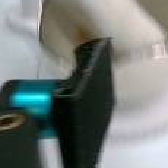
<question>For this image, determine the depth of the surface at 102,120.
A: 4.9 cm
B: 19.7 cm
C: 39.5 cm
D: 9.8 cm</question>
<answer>D</answer>
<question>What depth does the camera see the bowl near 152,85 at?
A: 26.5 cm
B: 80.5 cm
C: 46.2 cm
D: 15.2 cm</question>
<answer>A</answer>
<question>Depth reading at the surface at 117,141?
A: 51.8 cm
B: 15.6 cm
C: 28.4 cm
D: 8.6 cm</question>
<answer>C</answer>
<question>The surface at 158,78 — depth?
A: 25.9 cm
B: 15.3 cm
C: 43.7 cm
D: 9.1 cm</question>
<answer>A</answer>
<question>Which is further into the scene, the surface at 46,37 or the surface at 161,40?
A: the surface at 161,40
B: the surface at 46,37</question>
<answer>B</answer>
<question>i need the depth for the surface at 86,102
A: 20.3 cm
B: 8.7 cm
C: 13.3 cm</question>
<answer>B</answer>
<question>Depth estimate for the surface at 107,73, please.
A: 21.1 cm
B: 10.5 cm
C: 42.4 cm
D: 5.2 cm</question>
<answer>B</answer>
